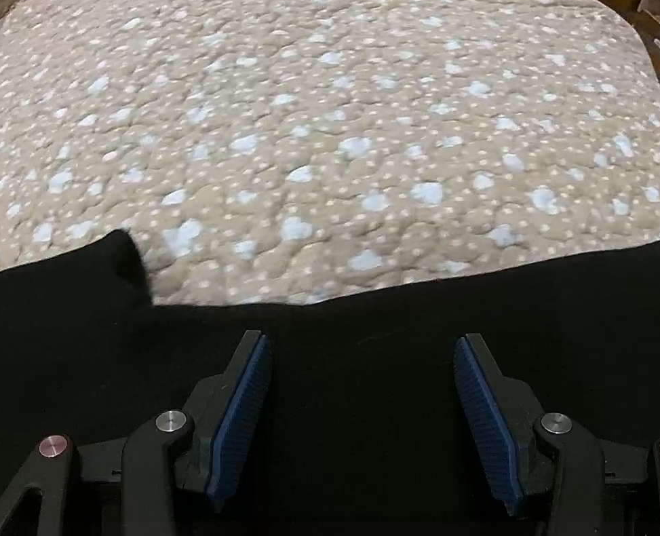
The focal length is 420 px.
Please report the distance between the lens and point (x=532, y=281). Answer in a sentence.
The picture puts point (x=532, y=281) at a depth of 147 mm.
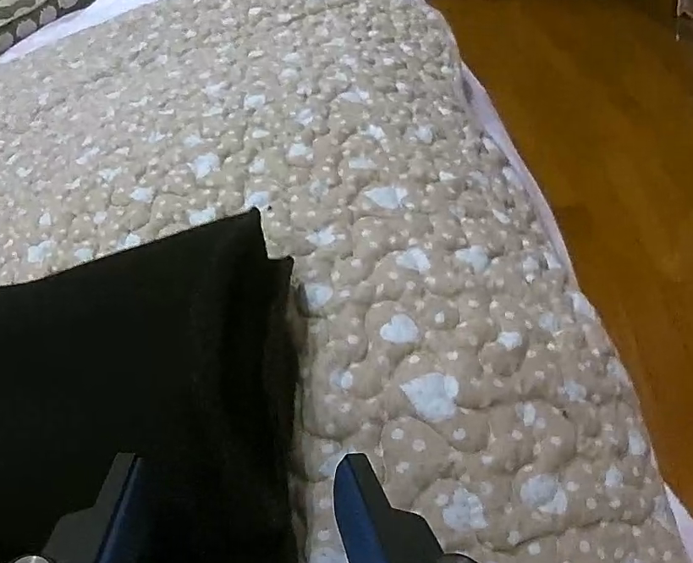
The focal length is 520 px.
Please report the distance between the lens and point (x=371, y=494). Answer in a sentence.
The picture puts point (x=371, y=494) at a depth of 96 mm.
